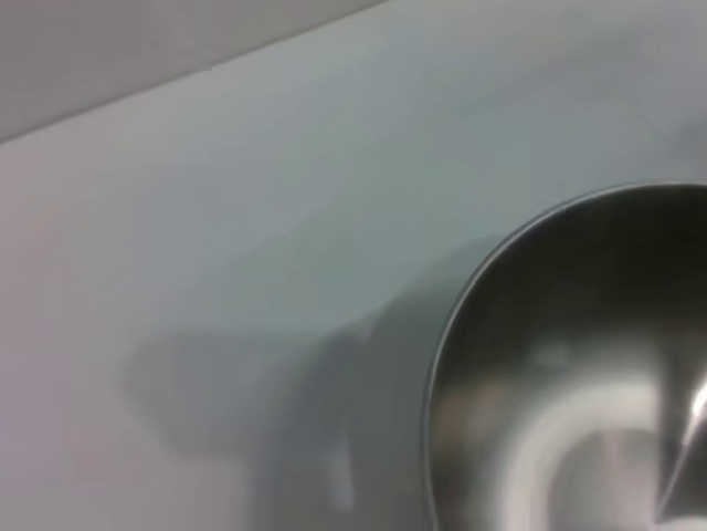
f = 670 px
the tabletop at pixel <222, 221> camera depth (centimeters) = 33.5
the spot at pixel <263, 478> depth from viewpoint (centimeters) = 27.4
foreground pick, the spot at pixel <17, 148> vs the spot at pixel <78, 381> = spot at pixel <78, 381>
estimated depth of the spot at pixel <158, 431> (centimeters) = 28.2
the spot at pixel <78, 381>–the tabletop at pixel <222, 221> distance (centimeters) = 9.9
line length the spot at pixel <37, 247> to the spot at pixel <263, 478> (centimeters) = 15.6
